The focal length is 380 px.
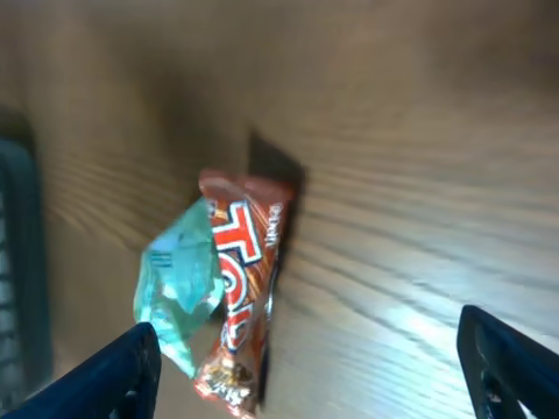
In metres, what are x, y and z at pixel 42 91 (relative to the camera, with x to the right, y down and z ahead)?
(-0.246, -0.123, 0.401)

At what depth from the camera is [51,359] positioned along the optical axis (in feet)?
1.598

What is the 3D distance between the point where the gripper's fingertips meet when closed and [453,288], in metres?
0.108

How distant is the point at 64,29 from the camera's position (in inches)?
13.62

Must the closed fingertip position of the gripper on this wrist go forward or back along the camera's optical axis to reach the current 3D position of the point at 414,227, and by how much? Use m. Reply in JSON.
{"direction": "forward", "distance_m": 0.084}

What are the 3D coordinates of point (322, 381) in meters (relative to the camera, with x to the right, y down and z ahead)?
(0.026, 0.105, 0.230)

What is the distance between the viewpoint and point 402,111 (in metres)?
0.173

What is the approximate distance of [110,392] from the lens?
0.076 m

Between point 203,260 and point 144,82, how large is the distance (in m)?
0.151

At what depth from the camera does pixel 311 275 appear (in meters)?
0.222

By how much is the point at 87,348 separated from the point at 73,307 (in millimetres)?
49

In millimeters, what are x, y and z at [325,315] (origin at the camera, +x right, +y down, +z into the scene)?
(27, 62, 221)

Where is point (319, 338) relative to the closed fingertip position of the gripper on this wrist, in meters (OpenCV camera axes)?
(0.020, 0.043, 0.131)

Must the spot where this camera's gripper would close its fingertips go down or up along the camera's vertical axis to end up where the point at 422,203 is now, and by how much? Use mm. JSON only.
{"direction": "up", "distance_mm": 37}

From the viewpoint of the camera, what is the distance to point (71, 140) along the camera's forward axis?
14.94 inches

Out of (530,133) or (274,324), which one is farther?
(274,324)

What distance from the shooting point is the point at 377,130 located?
0.597ft

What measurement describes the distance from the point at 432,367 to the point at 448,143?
110 millimetres

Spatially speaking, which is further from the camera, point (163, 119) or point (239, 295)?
point (163, 119)

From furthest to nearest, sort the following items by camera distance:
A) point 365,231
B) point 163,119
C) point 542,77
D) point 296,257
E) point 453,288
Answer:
point 163,119 > point 296,257 > point 365,231 > point 453,288 > point 542,77

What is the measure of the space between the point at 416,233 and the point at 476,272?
0.031 m

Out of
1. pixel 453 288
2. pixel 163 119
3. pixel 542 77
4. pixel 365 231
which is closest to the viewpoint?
pixel 542 77

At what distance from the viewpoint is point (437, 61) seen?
15.9cm

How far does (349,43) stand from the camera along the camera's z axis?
0.181 m

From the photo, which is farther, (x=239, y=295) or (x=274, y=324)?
(x=274, y=324)

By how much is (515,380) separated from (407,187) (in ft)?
0.388

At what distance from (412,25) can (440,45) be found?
1.6 centimetres
